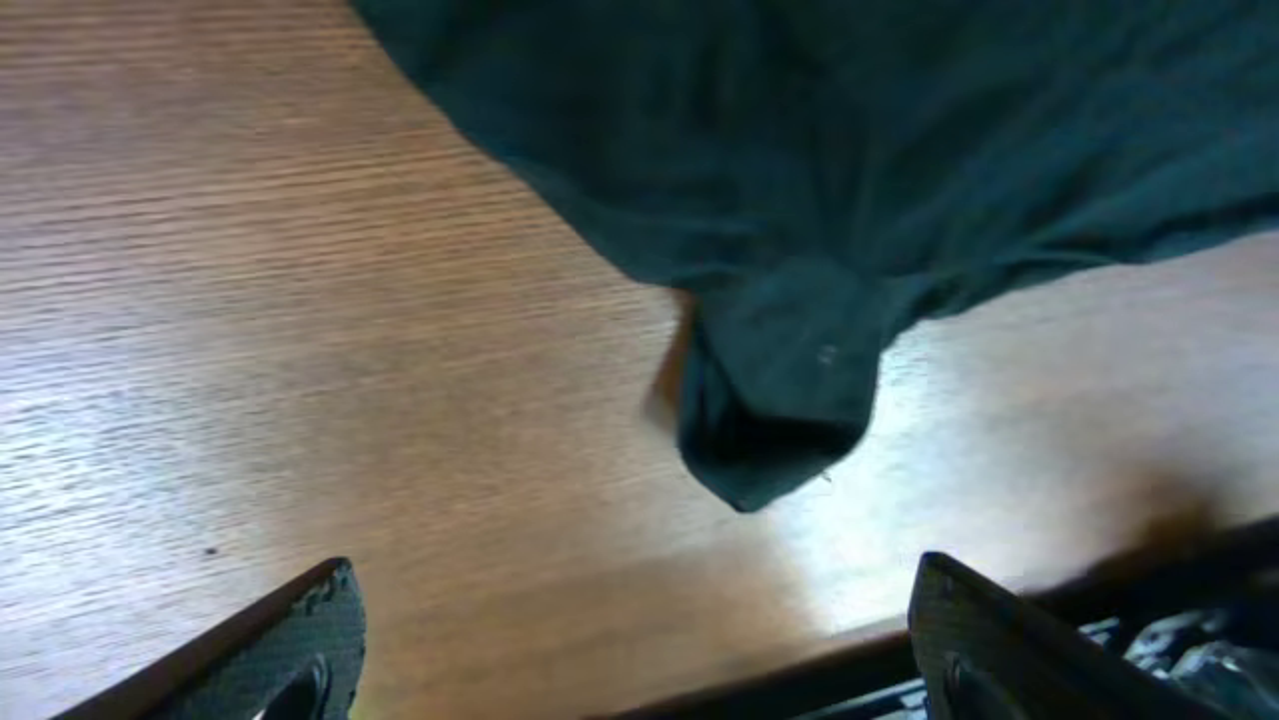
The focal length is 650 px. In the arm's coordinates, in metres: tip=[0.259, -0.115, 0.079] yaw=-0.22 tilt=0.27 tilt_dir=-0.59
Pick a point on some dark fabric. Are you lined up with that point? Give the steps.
Dark fabric: at (846, 163)
Going straight down, the gripper lands at: (551, 311)
Gap right in the image ≈ 0.079 m
Gap up in the image ≈ 0.034 m
Image right, in the arm's axes = (cos(yaw), sin(yaw)) = (cos(-0.22), sin(-0.22)) = (0.976, -0.218)
Image up, in the arm's axes = (-sin(yaw), cos(yaw)) = (0.218, 0.976)
Move = gap right × image right + gap up × image up = 0.079 × (0.976, -0.218) + 0.034 × (0.218, 0.976) = (0.085, 0.016) m
New position = tip + move = (0.259, -0.115) + (0.085, 0.016) = (0.344, -0.099) m
Length of the move = √(0.085² + 0.016²) = 0.086 m
Lined up (within 0.02 m)? 0.086 ≥ 0.02, so no
